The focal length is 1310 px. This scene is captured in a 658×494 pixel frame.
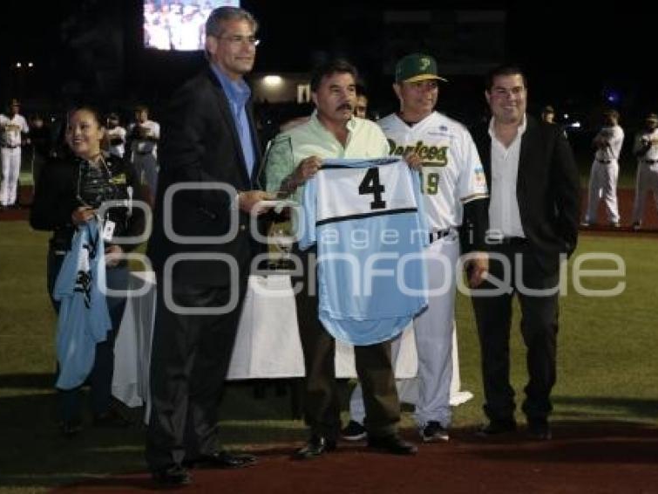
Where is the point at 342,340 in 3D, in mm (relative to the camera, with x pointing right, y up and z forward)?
(78, -521, 7293)

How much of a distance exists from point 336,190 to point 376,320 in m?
0.76

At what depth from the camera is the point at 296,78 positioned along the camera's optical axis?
77.4 metres

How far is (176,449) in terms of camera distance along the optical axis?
6.92m

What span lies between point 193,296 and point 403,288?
4.15 ft

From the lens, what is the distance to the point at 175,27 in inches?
2054

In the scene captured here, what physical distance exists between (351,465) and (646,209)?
21.6 metres

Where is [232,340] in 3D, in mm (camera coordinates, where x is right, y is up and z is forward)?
(-528, -511, 7162)

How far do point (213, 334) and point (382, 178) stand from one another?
1298 millimetres

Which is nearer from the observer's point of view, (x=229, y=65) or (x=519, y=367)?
(x=229, y=65)

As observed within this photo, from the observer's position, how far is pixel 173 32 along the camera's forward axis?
52164 millimetres

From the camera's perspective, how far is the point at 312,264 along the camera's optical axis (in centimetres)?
734

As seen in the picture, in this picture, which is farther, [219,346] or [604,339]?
[604,339]

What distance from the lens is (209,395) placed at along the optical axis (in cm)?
716

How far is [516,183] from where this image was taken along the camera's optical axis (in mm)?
7984

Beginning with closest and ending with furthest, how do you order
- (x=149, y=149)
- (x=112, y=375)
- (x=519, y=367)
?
(x=112, y=375), (x=519, y=367), (x=149, y=149)

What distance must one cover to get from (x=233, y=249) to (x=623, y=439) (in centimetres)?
272

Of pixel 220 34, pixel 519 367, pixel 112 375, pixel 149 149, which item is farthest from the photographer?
pixel 149 149

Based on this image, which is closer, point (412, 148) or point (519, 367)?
point (412, 148)

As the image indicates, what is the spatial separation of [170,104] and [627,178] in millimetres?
33617

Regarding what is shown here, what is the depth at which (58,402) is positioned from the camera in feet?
27.5

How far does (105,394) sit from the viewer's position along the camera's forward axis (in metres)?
8.41

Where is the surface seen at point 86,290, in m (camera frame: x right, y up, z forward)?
(-1.47, -0.26, 7.96)
